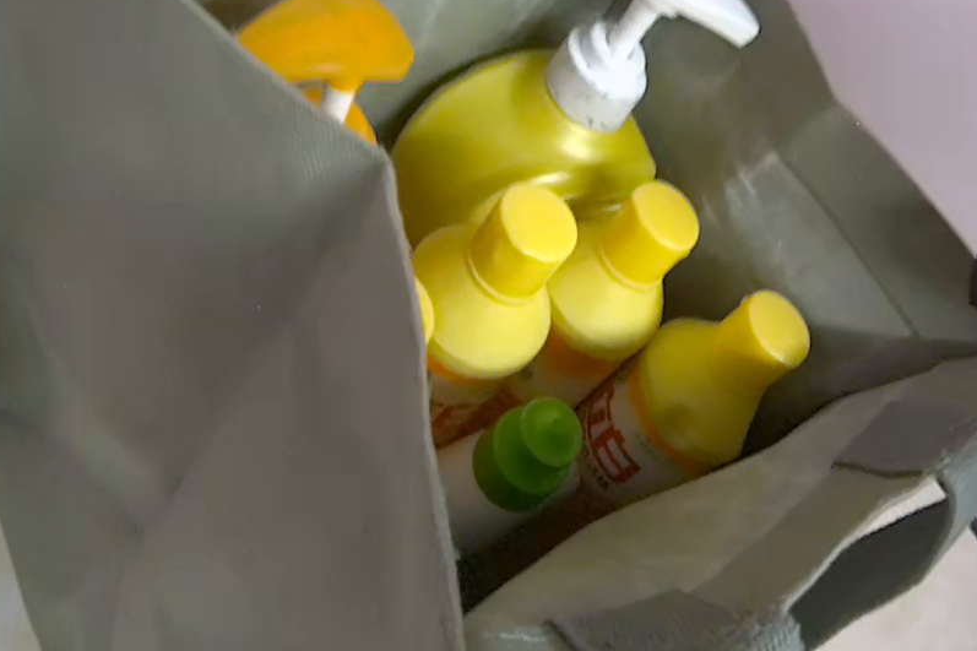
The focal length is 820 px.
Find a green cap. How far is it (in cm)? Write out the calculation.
Position in the image: (527, 453)
Endpoints: (483, 494), (574, 414)
Apparent size = √((574 - 483)² + (494 - 414)²) = 121 px
Real size ≈ 4.1 cm
Distance = focal length × real size / apparent size = 820 × 4.1 / 121 = 27.8 cm
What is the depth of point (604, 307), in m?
0.306
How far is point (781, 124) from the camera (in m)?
0.300
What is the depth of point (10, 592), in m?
0.336
